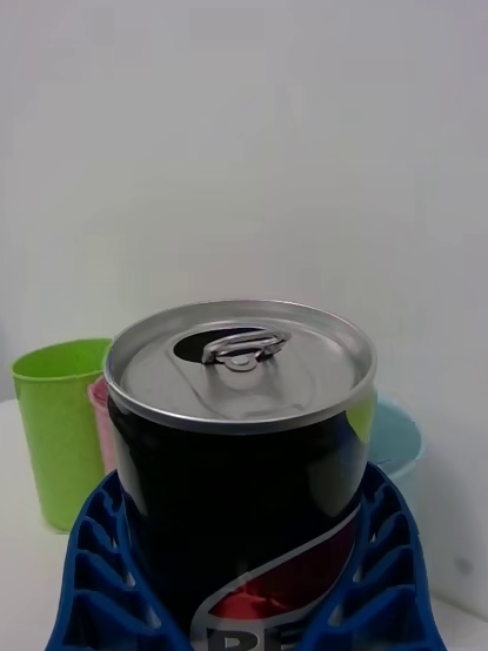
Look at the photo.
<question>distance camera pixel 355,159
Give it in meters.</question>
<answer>Roughly 0.437 m from the viewpoint.</answer>
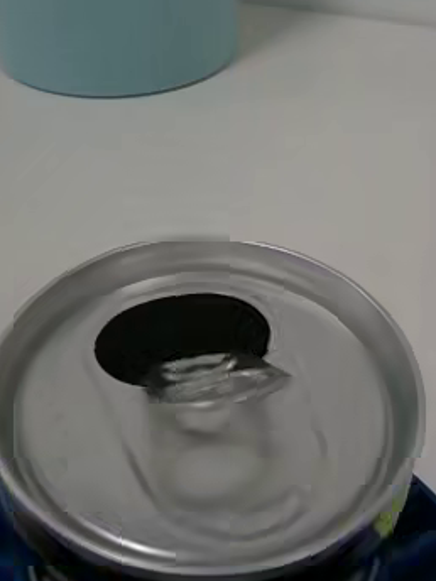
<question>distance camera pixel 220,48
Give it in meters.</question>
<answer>Roughly 0.375 m from the viewpoint.</answer>
